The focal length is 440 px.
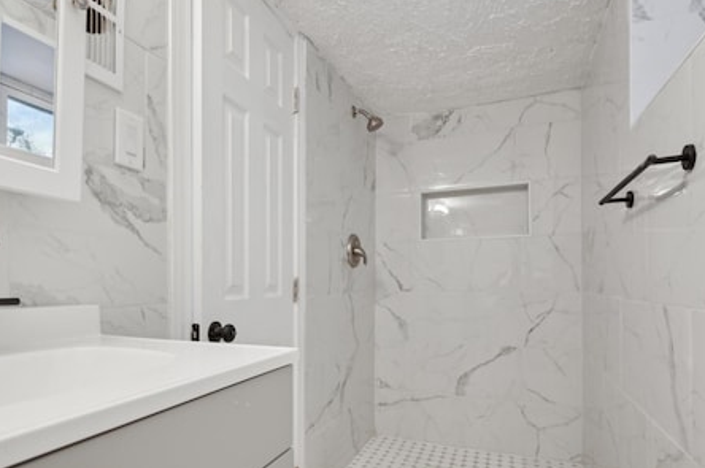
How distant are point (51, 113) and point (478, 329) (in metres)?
2.42

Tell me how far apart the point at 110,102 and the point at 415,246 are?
207cm

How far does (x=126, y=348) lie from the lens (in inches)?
31.6

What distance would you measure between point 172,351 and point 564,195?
2.42 metres

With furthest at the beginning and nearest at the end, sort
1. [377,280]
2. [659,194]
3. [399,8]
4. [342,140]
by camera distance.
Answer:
[377,280], [342,140], [399,8], [659,194]

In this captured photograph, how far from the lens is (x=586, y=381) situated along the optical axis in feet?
7.77

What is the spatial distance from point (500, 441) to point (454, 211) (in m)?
1.41

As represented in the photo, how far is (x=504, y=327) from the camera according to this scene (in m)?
2.64

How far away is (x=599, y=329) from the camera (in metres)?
2.06

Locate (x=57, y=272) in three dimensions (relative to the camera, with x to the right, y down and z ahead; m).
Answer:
(-0.64, 0.08, 0.89)

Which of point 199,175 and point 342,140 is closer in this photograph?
point 199,175

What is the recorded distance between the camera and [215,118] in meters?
1.33

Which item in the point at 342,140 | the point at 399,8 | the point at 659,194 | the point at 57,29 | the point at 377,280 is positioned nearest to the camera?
the point at 57,29

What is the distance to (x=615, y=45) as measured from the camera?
179cm

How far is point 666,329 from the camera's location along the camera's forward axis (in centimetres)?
118

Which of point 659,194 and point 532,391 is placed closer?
point 659,194

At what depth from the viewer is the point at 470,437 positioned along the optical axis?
2.61 metres

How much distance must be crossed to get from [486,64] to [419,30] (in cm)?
49

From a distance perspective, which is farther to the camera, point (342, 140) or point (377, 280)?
point (377, 280)

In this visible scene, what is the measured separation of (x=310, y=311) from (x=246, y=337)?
545 millimetres

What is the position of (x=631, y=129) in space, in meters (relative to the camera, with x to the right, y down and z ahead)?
(0.90, -0.33, 1.55)

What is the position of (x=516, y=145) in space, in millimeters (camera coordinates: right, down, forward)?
(949, -508, 2718)

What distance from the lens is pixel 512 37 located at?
208 cm
